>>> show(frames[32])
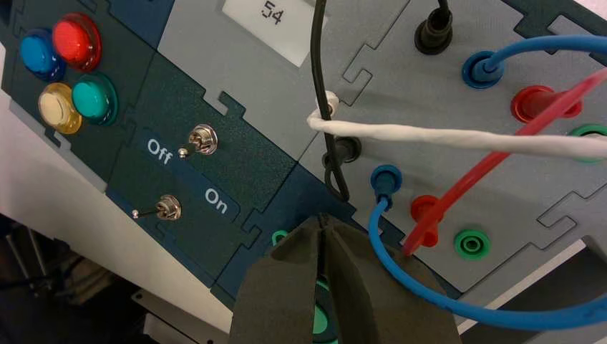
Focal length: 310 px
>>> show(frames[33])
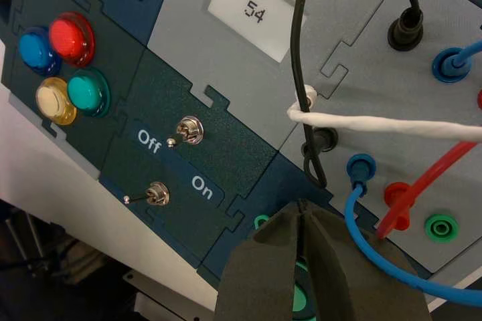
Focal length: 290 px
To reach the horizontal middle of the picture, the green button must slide right.
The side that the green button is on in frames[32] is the left.
